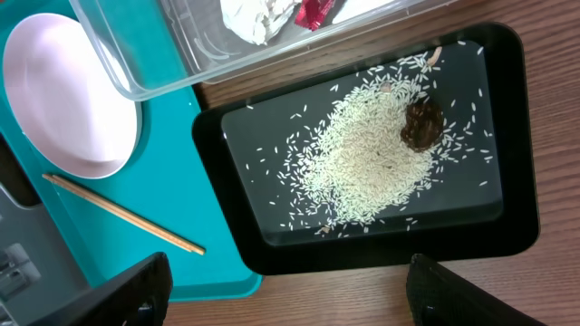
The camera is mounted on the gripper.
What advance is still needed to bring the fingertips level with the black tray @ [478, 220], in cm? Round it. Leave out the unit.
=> 16
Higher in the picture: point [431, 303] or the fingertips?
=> The fingertips
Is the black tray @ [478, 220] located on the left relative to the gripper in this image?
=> No
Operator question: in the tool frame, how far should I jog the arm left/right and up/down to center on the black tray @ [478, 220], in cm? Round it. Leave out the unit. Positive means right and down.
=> [18, 10]
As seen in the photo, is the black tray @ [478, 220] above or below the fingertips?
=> Above
